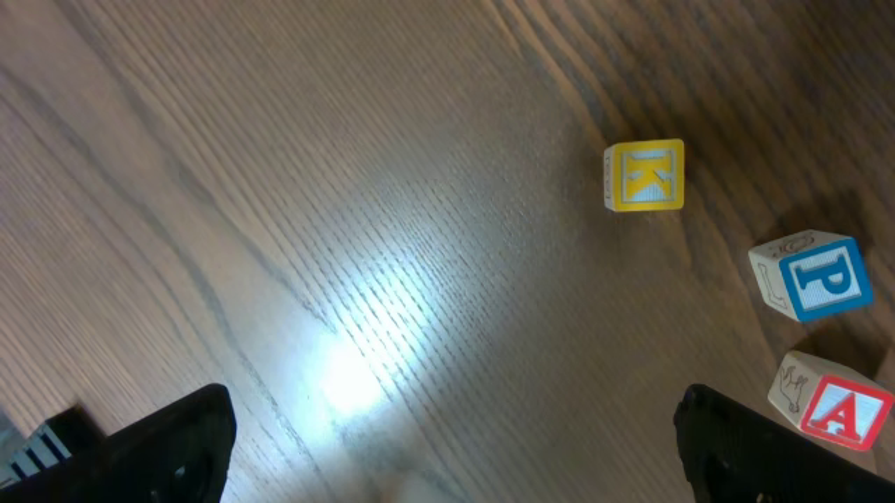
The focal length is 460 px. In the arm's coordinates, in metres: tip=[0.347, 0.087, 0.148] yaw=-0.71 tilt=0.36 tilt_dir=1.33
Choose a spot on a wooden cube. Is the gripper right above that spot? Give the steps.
Wooden cube: pixel (828, 398)
Spot straight below the gripper: (498, 276)
Offset right in the image ≈ 0.149 m
Offset up in the image ≈ -0.042 m
Image right, in the arm's axes = (cos(yaw), sin(yaw)) = (cos(-0.71), sin(-0.71)) = (0.758, -0.652)
Image up, in the arm's axes = (-sin(yaw), cos(yaw)) = (0.652, 0.758)
Move = offset right × image right + offset up × image up = 0.149 × (0.758, -0.652) + (-0.042) × (0.652, 0.758) = (0.086, -0.129) m
Target = tip + move = (0.347, 0.087) + (0.086, -0.129) = (0.433, -0.042) m
Length of the move = √(0.086² + (-0.129)²) = 0.155 m
Lined up (within 0.02 m)? 0.155 ≥ 0.02, so no
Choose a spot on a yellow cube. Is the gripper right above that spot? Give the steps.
Yellow cube: pixel (641, 162)
Spot straight below the gripper: (498, 276)
Offset right in the image ≈ 0.063 m
Offset up in the image ≈ 0.060 m
Image right, in the arm's axes = (cos(yaw), sin(yaw)) = (cos(-0.71), sin(-0.71)) = (0.758, -0.652)
Image up, in the arm's axes = (-sin(yaw), cos(yaw)) = (0.652, 0.758)
Move = offset right × image right + offset up × image up = 0.063 × (0.758, -0.652) + 0.060 × (0.652, 0.758) = (0.087, 0.004) m
Target = tip + move = (0.347, 0.087) + (0.087, 0.004) = (0.434, 0.091) m
Length of the move = √(0.087² + 0.004²) = 0.087 m
Lined up (within 0.02 m)? 0.087 ≥ 0.02, so no
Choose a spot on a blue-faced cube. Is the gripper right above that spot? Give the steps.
Blue-faced cube: pixel (806, 264)
Spot straight below the gripper: (498, 276)
Offset right in the image ≈ 0.133 m
Offset up in the image ≈ 0.017 m
Image right, in the arm's axes = (cos(yaw), sin(yaw)) = (cos(-0.71), sin(-0.71)) = (0.758, -0.652)
Image up, in the arm's axes = (-sin(yaw), cos(yaw)) = (0.652, 0.758)
Move = offset right × image right + offset up × image up = 0.133 × (0.758, -0.652) + 0.017 × (0.652, 0.758) = (0.112, -0.074) m
Target = tip + move = (0.347, 0.087) + (0.112, -0.074) = (0.459, 0.013) m
Length of the move = √(0.112² + (-0.074)²) = 0.134 m
Lined up (within 0.02 m)? 0.134 ≥ 0.02, so no
